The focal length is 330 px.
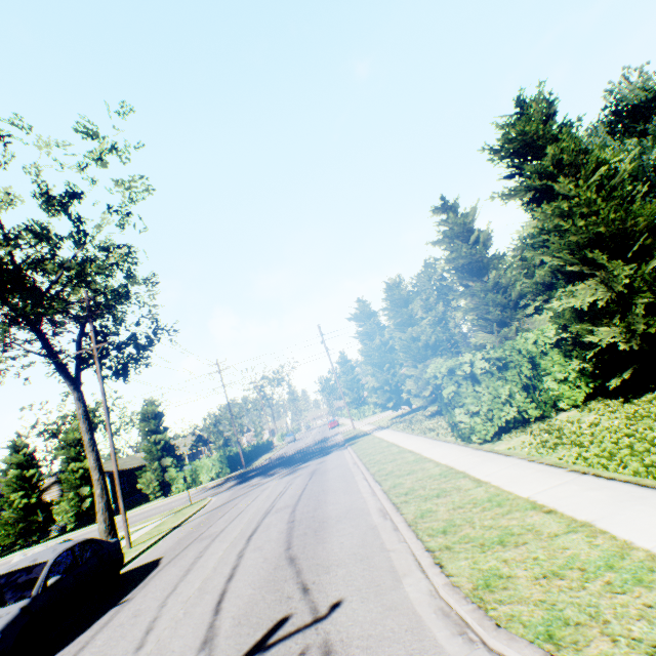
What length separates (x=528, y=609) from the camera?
125 inches

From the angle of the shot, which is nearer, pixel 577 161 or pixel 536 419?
pixel 577 161

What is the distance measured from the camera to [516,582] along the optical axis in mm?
3598

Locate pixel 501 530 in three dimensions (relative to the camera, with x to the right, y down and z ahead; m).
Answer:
(2.52, 2.94, 4.76)

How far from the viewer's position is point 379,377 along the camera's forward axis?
31281 millimetres

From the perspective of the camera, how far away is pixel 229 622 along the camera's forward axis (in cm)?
512

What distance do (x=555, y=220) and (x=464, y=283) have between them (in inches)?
380

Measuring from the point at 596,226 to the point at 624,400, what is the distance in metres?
5.03

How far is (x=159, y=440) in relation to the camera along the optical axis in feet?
115

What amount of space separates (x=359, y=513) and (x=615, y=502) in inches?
209

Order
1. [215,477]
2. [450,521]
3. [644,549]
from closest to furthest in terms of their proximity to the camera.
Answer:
1. [644,549]
2. [450,521]
3. [215,477]

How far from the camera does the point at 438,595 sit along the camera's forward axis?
4051 mm

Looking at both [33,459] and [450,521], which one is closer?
[450,521]

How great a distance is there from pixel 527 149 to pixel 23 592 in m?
17.3

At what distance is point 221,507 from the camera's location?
16016mm

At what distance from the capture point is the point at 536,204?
1079 centimetres

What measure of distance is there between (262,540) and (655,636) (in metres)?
8.07

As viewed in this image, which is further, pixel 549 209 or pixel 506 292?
pixel 506 292

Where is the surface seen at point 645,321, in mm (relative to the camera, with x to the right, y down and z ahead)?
(8010, -168, 8281)

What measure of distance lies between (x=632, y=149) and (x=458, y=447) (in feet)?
190

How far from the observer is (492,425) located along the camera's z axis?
10.5 meters

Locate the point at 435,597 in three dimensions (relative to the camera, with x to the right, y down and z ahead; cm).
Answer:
(132, 331, 403)

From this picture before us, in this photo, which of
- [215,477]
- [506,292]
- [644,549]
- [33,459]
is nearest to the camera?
[644,549]
